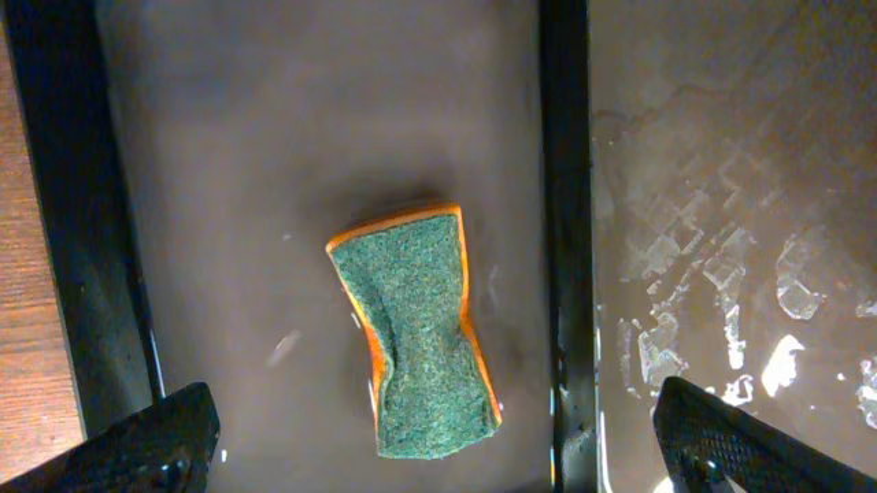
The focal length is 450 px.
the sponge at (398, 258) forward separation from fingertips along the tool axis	7.8 centimeters
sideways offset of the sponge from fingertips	Left: 1.5 centimeters
